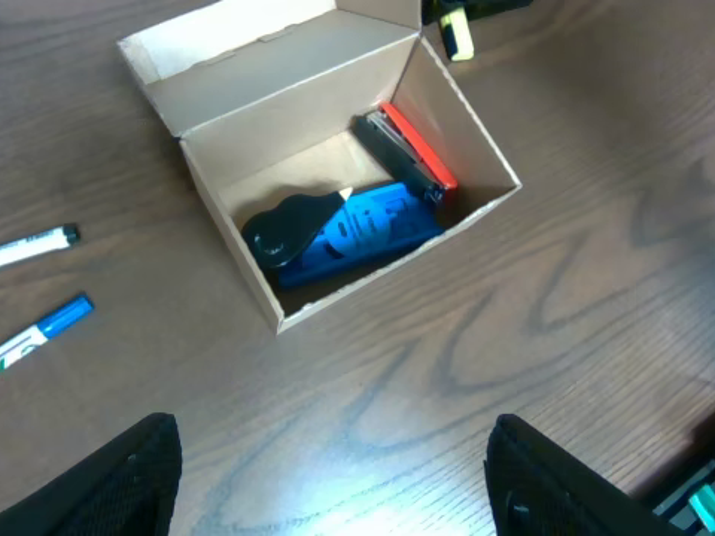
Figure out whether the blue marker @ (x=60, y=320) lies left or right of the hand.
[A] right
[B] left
B
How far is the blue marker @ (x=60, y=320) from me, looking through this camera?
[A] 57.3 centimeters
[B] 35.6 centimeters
B
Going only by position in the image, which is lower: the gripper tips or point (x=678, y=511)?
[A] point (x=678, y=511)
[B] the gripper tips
A
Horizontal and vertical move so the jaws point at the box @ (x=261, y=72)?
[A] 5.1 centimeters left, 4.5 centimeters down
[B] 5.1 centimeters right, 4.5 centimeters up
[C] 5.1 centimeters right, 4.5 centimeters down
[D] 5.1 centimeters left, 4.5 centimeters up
D
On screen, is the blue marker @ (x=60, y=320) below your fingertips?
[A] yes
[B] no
B
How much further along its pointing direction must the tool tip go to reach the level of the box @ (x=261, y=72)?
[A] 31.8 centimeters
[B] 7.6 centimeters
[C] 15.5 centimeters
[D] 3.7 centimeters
A
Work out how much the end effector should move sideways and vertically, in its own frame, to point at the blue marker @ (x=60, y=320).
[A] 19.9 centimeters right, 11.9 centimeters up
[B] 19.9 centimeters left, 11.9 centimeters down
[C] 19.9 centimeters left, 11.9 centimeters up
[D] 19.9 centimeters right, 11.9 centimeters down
B
